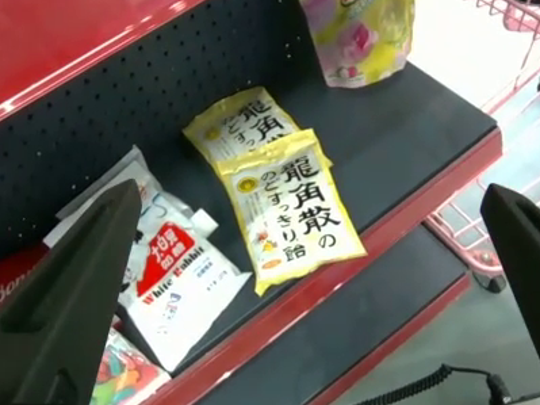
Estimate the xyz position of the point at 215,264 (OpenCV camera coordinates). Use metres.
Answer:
(-0.062, 0.073, 0.515)

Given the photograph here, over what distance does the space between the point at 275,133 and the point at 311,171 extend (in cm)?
8.3

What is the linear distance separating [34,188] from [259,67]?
0.34 m

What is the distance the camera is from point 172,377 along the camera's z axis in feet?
1.60

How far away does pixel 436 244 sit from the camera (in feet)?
3.00

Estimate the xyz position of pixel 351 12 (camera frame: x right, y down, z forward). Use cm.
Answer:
(10.4, -24.1, 57.9)

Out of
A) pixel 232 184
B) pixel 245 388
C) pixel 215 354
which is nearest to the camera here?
pixel 215 354

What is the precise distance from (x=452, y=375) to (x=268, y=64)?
699 mm

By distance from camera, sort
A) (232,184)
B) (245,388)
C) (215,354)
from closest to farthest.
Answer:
(215,354) → (232,184) → (245,388)

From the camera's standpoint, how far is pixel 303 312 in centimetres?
53.9

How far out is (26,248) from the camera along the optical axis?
1.984 ft

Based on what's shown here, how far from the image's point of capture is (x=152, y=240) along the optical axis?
0.52 m

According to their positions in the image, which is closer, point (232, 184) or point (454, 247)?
point (232, 184)

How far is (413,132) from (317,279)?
240 millimetres

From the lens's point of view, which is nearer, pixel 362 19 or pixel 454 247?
pixel 362 19

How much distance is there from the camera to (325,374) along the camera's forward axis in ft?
2.74

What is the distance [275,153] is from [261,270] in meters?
0.16

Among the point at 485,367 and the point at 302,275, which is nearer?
the point at 302,275

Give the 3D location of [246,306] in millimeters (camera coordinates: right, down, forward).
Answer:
(-26, 119, 506)

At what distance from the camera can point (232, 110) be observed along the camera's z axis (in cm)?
64.1

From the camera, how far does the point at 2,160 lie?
532 mm

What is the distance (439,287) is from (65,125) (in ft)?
2.35

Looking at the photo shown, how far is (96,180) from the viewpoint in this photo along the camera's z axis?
622mm
